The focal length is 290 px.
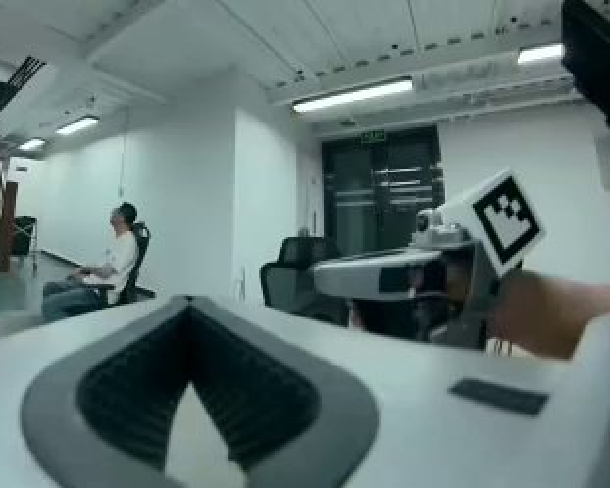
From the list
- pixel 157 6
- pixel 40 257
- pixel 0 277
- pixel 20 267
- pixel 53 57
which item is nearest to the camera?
pixel 157 6

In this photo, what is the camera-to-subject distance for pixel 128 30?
1504 millimetres

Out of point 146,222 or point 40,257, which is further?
point 40,257

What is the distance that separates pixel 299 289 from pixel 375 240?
11.044ft

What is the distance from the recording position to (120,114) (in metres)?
3.332

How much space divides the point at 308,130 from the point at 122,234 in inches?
134.16

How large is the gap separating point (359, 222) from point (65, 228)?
486.7 centimetres

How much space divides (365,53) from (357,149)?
2239mm

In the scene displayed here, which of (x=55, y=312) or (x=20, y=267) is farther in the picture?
(x=20, y=267)

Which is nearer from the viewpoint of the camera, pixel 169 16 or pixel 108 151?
pixel 169 16

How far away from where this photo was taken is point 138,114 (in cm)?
317.9

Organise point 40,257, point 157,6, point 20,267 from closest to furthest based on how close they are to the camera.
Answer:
point 157,6
point 20,267
point 40,257

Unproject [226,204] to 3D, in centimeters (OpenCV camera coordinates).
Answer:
(-71.8, -35.0, 271.9)

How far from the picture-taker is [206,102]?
9.074ft

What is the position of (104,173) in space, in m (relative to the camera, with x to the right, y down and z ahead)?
(-2.797, -0.889, 3.466)

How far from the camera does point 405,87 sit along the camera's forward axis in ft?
8.270

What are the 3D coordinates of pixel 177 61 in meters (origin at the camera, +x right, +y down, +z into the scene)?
(-1.189, -1.807, 2.370)

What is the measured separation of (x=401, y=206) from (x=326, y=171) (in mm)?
1310

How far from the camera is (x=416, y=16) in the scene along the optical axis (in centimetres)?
208.5

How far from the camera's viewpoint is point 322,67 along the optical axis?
9.424 feet

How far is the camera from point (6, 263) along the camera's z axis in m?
2.665

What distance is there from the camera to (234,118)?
2.658 meters

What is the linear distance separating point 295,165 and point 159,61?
86.01 inches
